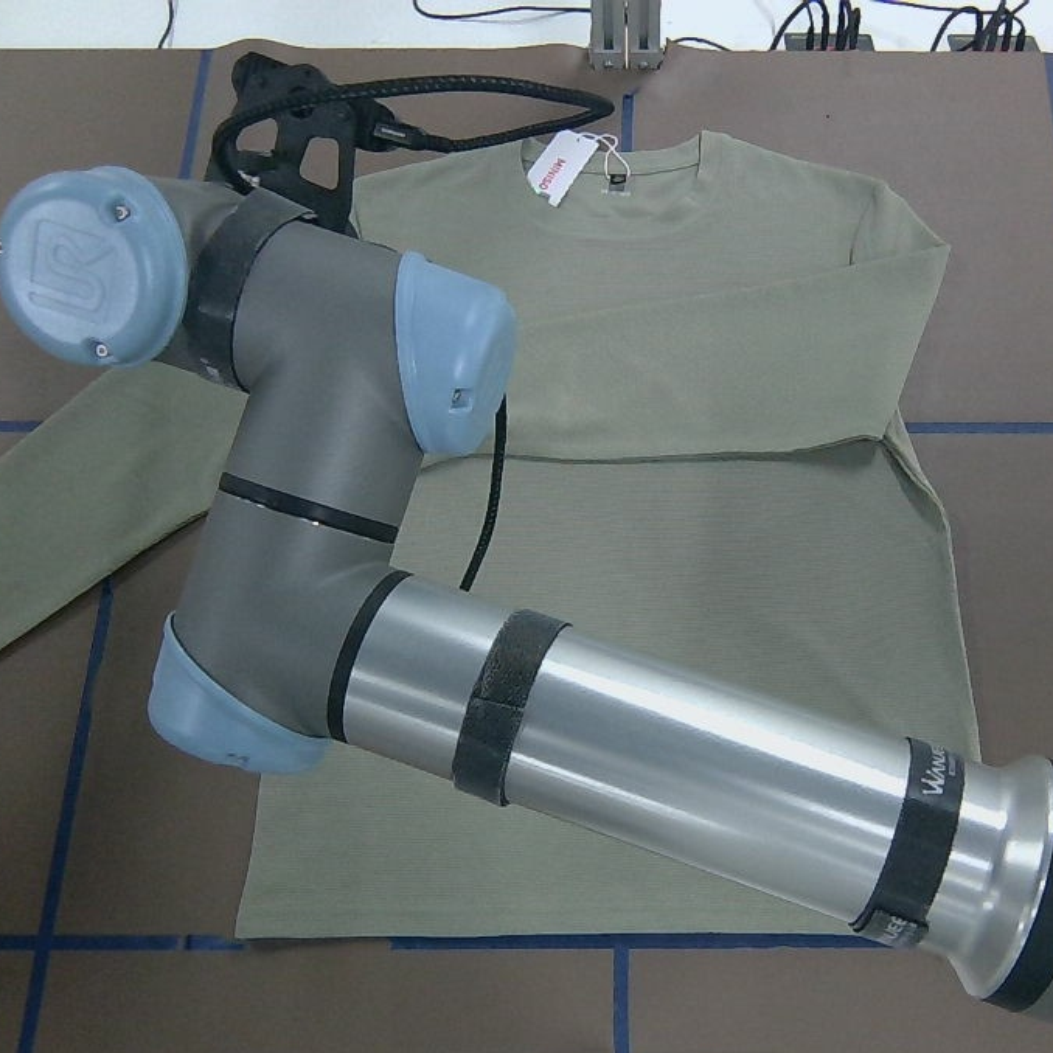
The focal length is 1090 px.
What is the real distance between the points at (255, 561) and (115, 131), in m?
0.77
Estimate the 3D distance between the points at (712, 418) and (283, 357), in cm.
50.3
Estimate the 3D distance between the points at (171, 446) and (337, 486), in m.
0.53
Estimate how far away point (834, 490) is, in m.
0.88
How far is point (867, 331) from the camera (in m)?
0.92
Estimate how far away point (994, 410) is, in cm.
90.5
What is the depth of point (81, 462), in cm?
88.4
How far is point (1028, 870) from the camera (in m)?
0.38
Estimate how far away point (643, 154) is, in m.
0.99
